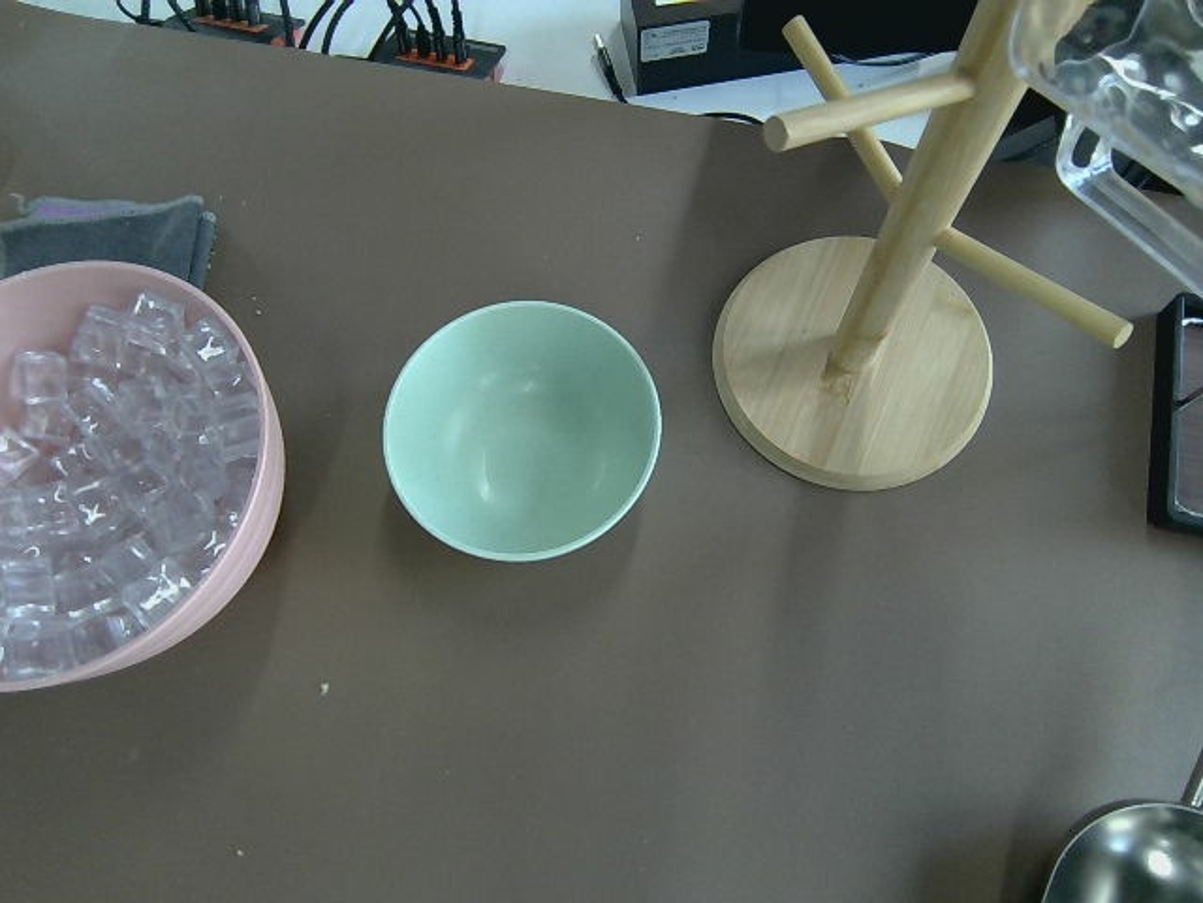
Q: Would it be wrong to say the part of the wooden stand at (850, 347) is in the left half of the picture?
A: Yes
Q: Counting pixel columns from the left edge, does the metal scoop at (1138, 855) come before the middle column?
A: No
